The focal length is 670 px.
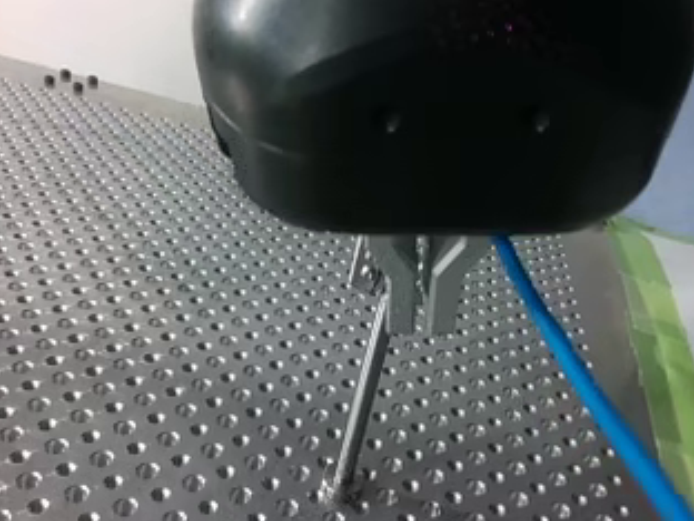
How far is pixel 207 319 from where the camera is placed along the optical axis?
387mm

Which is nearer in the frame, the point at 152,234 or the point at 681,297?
the point at 152,234

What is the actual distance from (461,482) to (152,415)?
0.146m

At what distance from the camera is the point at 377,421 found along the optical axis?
33.5 centimetres

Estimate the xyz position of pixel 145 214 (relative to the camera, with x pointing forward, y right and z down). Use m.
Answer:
(0.487, -0.143, -0.032)

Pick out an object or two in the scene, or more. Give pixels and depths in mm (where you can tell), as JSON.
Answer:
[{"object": "blue cable", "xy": [583, 386]}, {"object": "thin post", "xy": [365, 397], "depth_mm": 268}]

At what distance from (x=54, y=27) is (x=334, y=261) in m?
0.949

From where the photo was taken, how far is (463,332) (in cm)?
42.6

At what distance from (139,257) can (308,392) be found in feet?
0.520

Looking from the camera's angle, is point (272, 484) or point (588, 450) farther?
point (588, 450)

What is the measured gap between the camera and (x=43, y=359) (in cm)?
33.2

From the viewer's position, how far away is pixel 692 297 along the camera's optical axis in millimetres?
543

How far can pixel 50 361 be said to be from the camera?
33.6 centimetres

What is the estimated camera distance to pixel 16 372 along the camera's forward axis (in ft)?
1.052

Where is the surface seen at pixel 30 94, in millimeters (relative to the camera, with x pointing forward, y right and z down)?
(650, -295, -154)

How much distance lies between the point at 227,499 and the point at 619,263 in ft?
1.358

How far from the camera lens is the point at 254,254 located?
462mm

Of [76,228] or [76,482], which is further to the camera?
[76,228]
